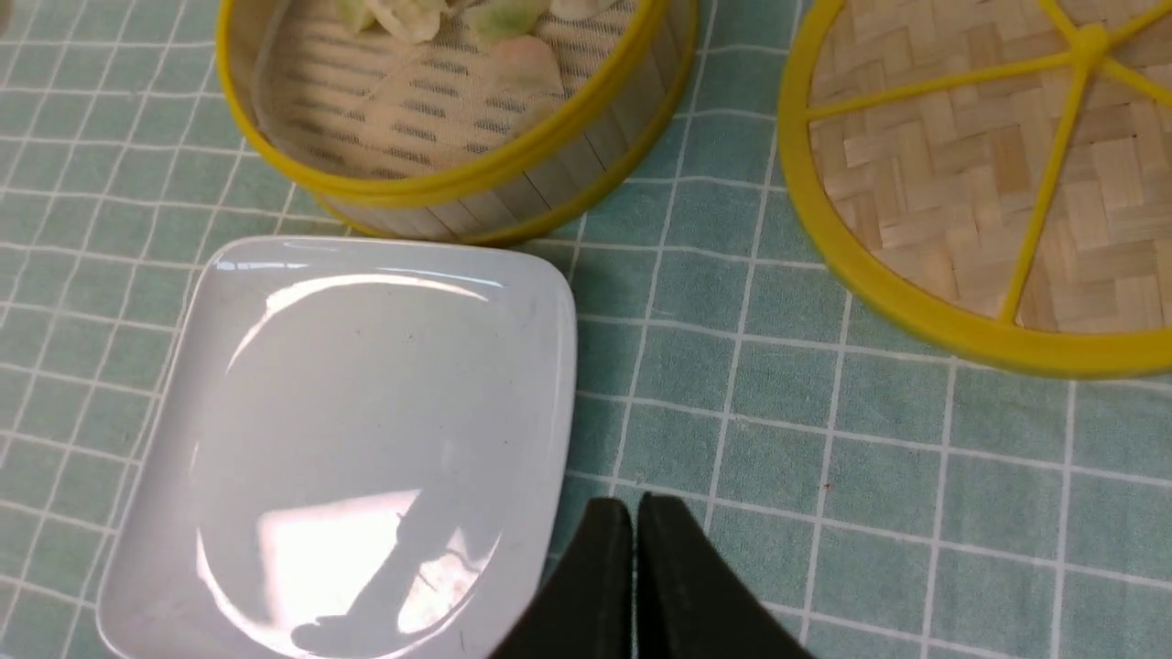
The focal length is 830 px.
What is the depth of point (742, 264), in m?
0.41
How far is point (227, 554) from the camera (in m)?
0.44
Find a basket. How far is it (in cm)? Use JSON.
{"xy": [376, 115], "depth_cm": 47.1}
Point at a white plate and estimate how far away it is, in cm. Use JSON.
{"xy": [340, 518], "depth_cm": 42.9}
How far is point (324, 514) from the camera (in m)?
0.43
